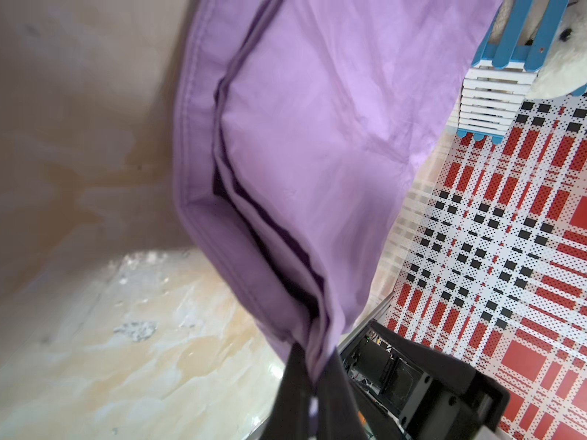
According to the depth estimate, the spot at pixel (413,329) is 72.8 cm from the camera.
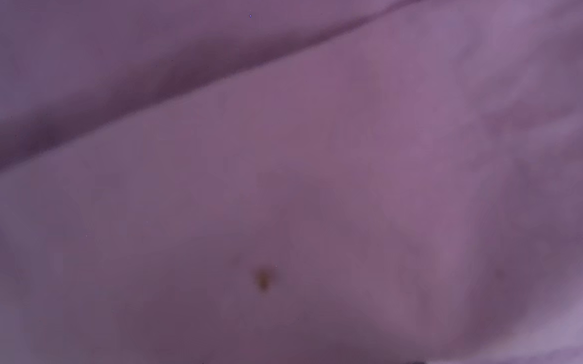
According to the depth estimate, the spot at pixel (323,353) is 9.2 cm from the camera.
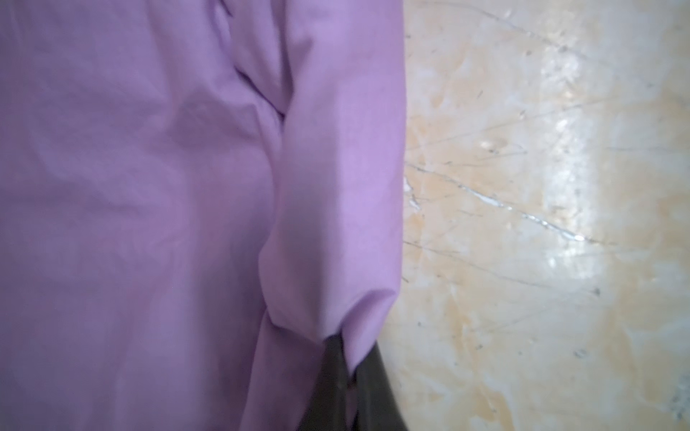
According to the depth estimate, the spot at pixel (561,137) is 8.7 cm from the camera.
